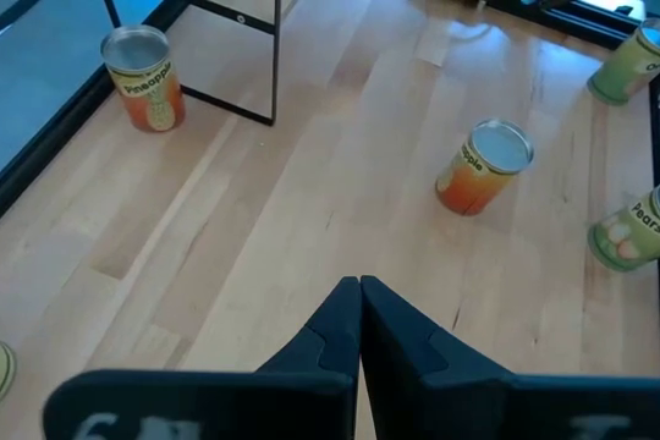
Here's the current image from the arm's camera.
Mirror the photo across its vertical centre line. From the green can at (655, 44), which way is the orange can at (493, 158) now, left or right?
right
A point one quarter of the way from the orange can at (493, 158) toward the green can at (655, 44) lies on which side of the orange can at (493, 158), left or right?
right
Going from the top of the image toward the bottom, which do you get to later: the orange can at (493, 158) or the green can at (655, 44)?
the orange can
